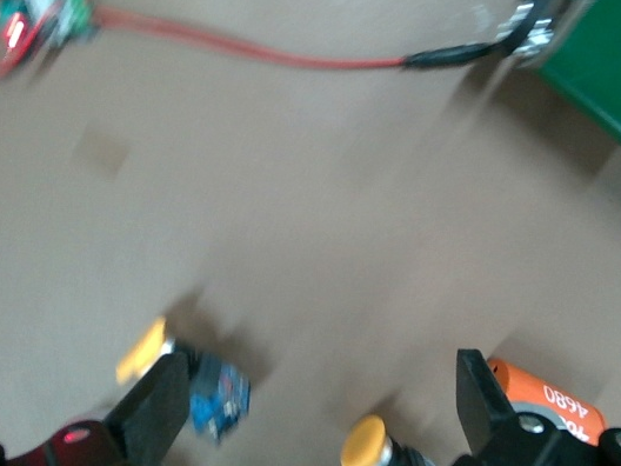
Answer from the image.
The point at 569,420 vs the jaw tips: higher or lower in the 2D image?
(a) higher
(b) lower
(b)
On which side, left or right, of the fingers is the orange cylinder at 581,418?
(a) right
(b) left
(a)
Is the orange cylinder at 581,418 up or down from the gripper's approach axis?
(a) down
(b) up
(a)
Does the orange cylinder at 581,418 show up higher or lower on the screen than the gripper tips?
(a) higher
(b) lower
(b)
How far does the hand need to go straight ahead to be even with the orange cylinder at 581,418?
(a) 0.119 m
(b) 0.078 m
(a)
